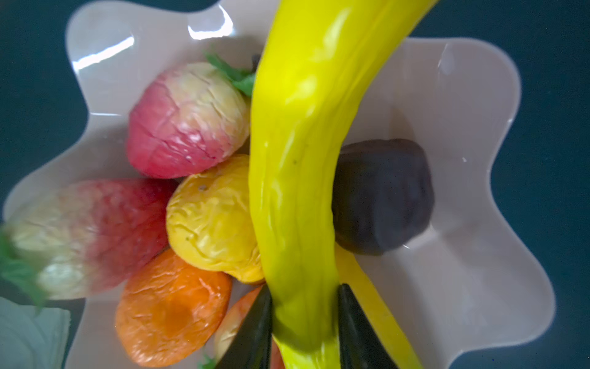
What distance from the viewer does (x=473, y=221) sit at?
0.350 ft

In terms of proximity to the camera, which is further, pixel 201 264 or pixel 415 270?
pixel 415 270

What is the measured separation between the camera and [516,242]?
96mm

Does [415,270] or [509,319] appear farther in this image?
[415,270]

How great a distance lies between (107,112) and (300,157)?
11.5 centimetres

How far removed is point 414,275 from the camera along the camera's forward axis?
130 mm

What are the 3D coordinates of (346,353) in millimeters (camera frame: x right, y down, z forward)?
(15, 56, 71)

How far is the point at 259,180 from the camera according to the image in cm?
6.8

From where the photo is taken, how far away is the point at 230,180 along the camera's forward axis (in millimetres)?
101

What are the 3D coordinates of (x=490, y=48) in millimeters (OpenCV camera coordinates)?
(75, -48, 82)

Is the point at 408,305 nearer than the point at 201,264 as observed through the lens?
No

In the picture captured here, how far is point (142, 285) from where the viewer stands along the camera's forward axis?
0.111 meters

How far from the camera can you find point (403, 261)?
0.135 meters

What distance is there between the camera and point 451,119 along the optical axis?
0.098m

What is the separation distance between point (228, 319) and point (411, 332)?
0.107 m

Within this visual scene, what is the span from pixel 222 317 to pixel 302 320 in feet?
0.223

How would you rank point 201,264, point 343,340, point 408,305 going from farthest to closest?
point 408,305 → point 201,264 → point 343,340

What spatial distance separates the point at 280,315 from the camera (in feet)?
0.264

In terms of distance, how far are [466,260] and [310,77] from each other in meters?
0.121

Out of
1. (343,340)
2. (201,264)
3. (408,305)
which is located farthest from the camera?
(408,305)

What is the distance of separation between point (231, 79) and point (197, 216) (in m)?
0.061

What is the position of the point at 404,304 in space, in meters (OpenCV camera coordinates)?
(0.064, 0.073, 0.128)

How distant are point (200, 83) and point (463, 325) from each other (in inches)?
6.61
